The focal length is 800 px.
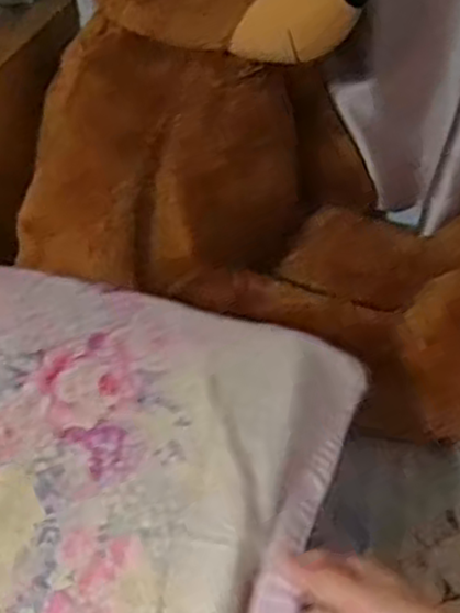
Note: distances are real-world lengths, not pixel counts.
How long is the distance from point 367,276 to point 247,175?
21.5cm

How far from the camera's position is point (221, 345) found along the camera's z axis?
2.472ft

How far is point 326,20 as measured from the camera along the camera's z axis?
33.77 inches

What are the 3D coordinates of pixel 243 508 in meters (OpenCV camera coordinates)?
(0.010, 0.144, 0.597)

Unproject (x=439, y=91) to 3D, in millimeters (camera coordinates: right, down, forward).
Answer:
(301, -308, 1119)

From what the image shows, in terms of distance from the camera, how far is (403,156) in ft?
3.92

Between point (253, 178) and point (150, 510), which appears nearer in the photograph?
point (150, 510)

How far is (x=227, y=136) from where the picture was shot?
1.00 m

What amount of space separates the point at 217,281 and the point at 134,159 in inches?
7.56

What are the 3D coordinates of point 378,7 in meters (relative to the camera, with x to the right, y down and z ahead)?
(0.205, -0.415, 1.075)

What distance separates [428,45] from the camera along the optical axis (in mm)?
1081

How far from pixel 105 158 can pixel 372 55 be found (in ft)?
1.48

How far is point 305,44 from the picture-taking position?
88.3 centimetres

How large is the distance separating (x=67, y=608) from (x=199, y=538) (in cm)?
9.6

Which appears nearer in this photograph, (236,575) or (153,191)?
(236,575)

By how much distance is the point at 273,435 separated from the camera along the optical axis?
2.186 feet

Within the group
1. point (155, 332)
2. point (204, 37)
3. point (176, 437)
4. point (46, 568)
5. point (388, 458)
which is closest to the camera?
point (46, 568)

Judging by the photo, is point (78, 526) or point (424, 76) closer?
point (78, 526)

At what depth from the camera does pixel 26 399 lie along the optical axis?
0.67 meters

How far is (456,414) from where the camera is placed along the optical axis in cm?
97.1

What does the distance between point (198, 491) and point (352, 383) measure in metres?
0.25

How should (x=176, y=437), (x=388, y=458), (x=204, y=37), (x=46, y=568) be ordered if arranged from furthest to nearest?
(x=388, y=458)
(x=204, y=37)
(x=176, y=437)
(x=46, y=568)

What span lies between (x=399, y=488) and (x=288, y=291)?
0.28 m
